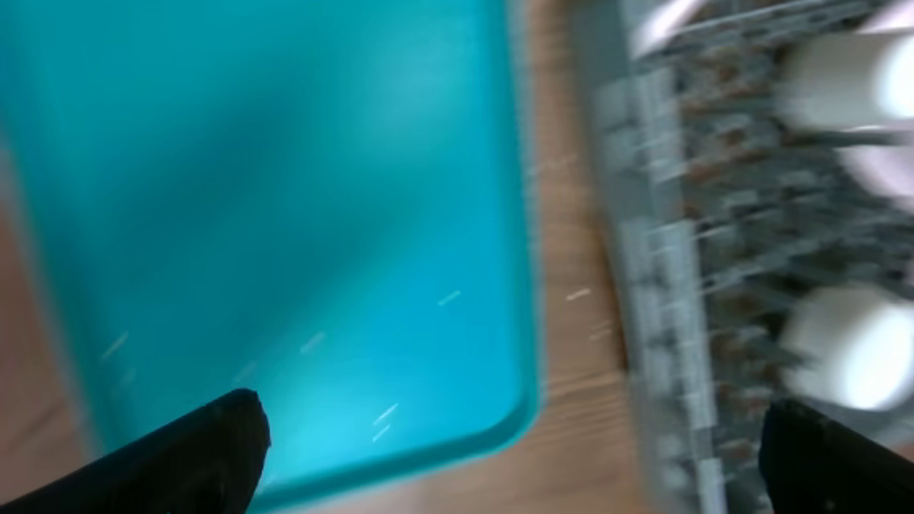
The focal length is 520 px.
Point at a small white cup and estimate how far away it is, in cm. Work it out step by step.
Position in the image: (869, 81)
Edges: (873, 35), (879, 126)
Size in the image = sqrt((879 - 873)**2 + (126 - 35)**2) = 91 px
True size ~ 6.2 cm
Depth = focal length * true size / size in the image = 520 * 6.2 / 91 = 35.4 cm
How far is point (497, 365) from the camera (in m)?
0.42
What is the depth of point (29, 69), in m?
0.29
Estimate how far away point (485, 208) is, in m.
0.39
